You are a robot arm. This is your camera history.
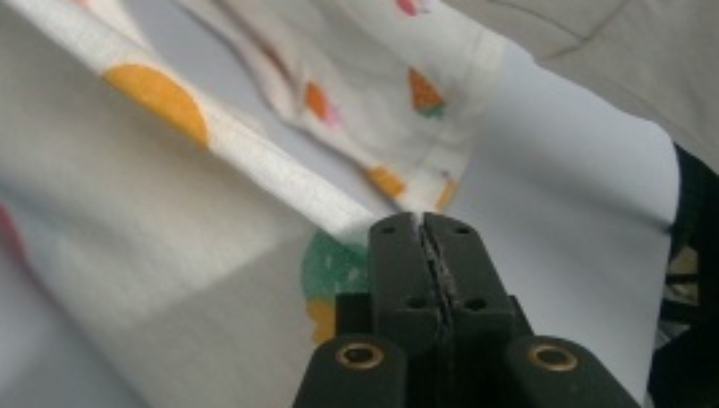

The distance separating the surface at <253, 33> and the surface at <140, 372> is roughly 12.8 centimeters.
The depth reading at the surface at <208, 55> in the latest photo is 19.5 centimeters.
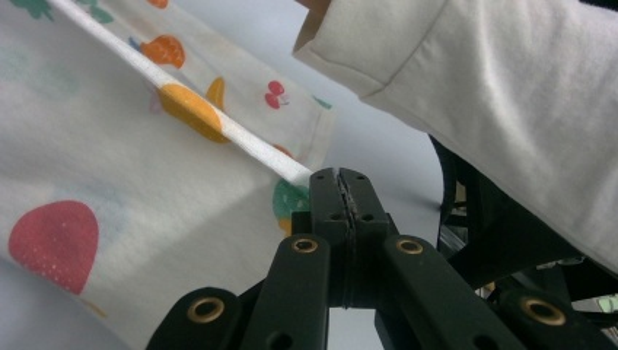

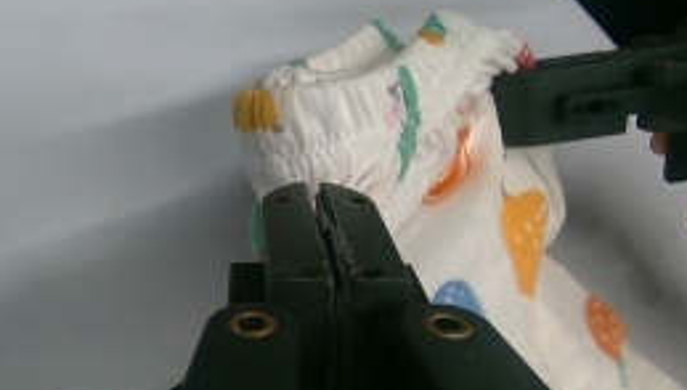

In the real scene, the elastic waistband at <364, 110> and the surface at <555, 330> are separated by 10.5 centimeters, point to point.
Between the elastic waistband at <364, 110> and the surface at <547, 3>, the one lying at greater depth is the surface at <547, 3>.
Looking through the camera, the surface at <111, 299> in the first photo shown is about 12.0 centimeters away.
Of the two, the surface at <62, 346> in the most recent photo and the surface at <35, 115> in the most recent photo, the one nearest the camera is the surface at <62, 346> in the most recent photo.
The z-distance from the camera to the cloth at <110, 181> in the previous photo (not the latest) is 14.7 centimeters.
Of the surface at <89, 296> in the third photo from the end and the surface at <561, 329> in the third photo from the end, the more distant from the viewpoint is the surface at <561, 329> in the third photo from the end.
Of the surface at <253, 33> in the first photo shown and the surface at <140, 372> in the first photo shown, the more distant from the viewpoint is the surface at <253, 33> in the first photo shown.
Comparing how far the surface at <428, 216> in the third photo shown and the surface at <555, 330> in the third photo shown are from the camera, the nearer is the surface at <428, 216> in the third photo shown.
